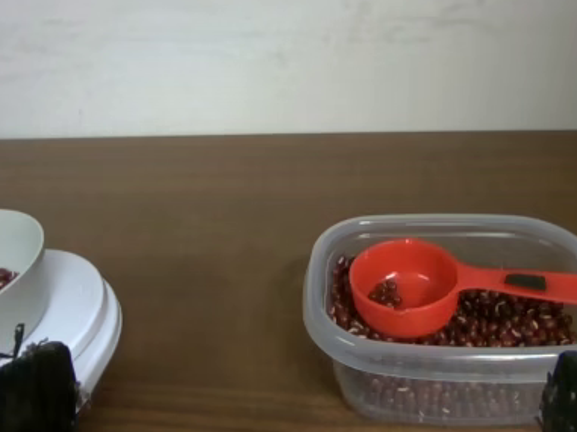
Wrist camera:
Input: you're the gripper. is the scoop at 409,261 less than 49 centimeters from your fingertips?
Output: Yes.
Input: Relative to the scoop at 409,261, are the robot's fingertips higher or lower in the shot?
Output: Lower.
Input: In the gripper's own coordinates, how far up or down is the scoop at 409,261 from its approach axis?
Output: Down 8.7 centimeters.
